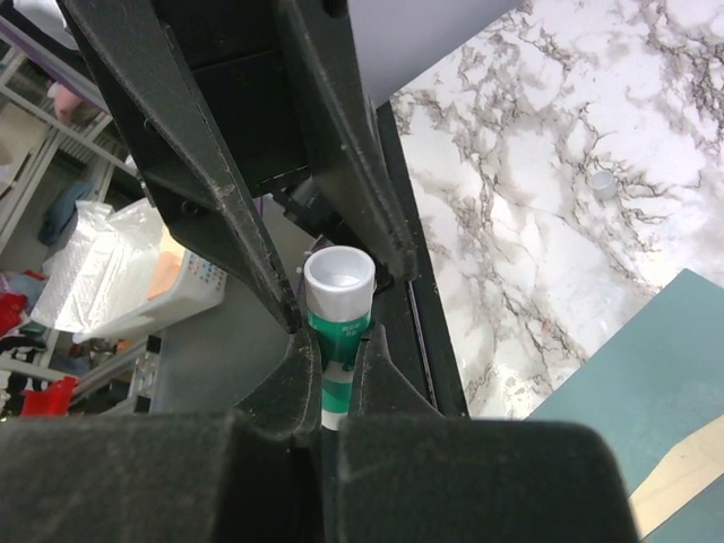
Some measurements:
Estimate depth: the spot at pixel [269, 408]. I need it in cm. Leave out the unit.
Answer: 7.9
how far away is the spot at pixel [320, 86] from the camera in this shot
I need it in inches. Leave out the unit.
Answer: 4.9
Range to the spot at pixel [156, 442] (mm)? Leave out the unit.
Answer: 33
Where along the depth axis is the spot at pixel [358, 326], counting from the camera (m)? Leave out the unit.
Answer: 0.130
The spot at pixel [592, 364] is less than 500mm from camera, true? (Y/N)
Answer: Y
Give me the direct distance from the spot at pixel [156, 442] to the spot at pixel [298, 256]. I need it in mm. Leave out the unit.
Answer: 650
